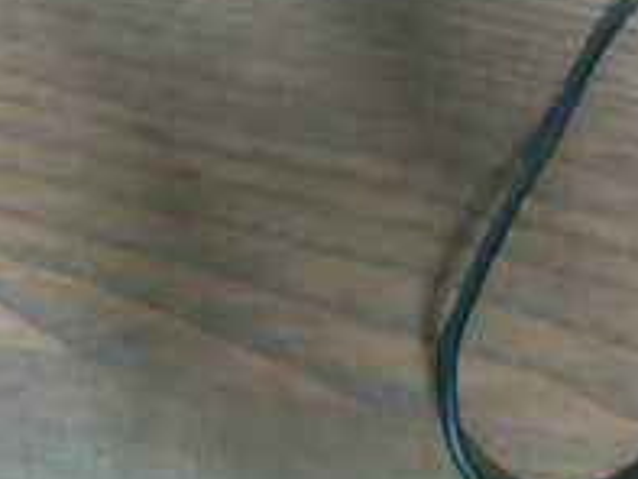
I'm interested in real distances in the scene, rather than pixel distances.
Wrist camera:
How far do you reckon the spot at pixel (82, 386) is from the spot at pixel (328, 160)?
Around 92 mm

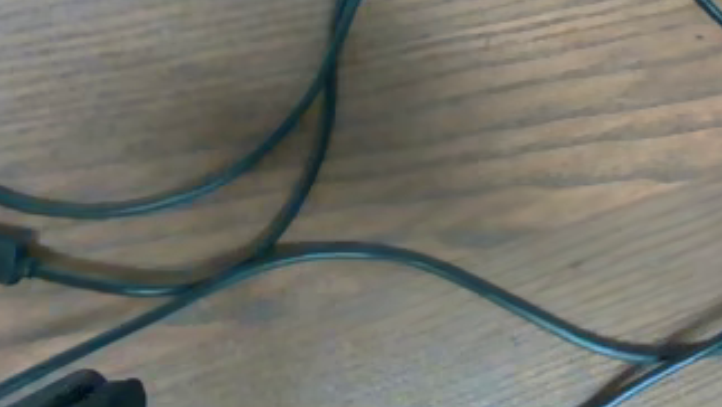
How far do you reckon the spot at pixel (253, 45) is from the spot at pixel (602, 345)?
Around 184 mm

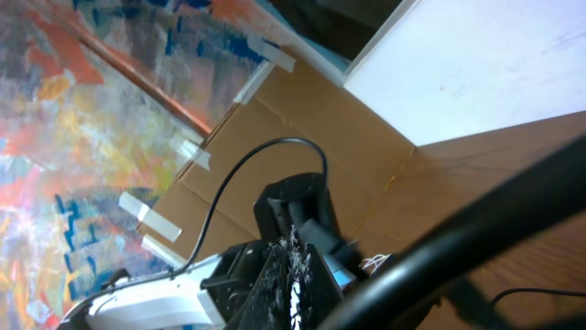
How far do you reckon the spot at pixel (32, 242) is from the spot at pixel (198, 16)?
Around 915 mm

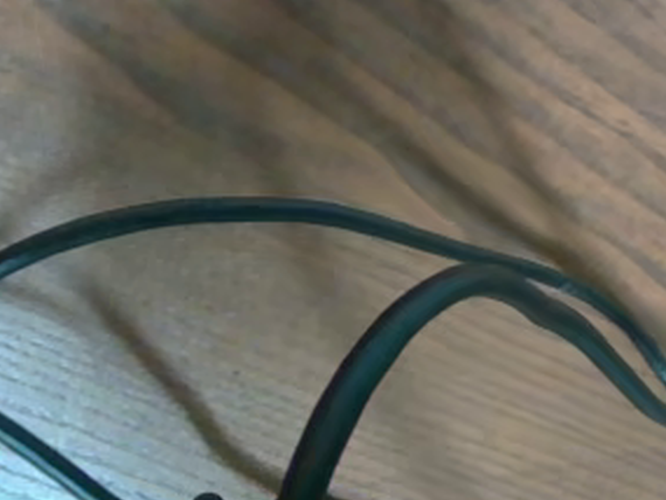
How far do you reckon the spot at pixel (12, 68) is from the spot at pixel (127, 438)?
Around 91 mm

